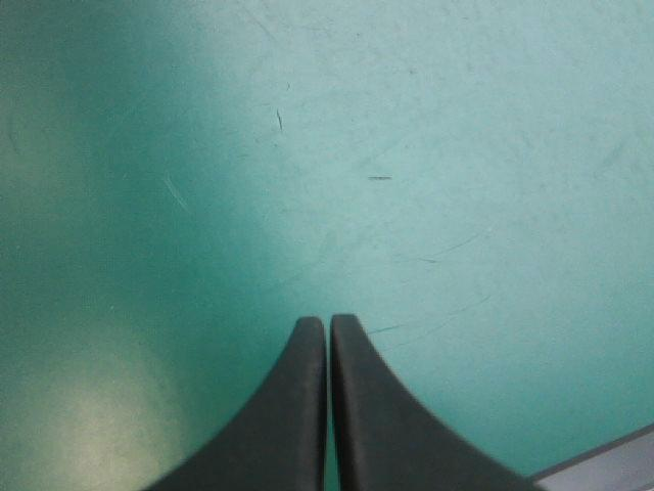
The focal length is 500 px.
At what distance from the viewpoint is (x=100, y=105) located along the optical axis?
0.222m

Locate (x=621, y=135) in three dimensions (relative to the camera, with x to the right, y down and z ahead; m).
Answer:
(0.128, -0.036, 0.219)

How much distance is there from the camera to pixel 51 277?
0.680 ft

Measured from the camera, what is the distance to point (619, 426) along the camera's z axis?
0.647 ft

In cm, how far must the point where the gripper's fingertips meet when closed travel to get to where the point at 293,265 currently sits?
9.0

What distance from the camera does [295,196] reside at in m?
0.214

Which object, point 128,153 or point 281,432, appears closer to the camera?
point 281,432

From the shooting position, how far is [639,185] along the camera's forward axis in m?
0.215

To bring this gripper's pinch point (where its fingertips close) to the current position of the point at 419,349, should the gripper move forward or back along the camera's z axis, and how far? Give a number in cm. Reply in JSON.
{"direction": "forward", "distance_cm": 8.2}

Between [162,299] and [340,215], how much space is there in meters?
0.080

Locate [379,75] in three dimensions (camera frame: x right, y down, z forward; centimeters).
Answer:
(2.5, -6.4, 22.4)

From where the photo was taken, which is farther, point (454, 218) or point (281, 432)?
point (454, 218)

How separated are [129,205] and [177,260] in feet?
0.103

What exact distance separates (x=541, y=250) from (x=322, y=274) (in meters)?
0.091

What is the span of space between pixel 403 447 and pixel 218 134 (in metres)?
0.175

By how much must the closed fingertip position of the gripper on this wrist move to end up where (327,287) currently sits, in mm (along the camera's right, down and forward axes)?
(0, -4, 86)

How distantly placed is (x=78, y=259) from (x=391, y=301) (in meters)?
0.129

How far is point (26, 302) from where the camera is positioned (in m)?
0.205

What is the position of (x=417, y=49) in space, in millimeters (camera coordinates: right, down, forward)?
(42, -76, 227)

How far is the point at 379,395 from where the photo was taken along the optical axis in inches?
3.21

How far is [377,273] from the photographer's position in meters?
0.208

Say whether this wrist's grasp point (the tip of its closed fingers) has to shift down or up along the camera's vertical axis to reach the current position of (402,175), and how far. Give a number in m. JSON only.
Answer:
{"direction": "up", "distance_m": 0.051}

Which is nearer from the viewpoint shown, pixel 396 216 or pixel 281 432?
pixel 281 432

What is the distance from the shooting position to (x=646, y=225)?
212mm

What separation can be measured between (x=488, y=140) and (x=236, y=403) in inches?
5.93
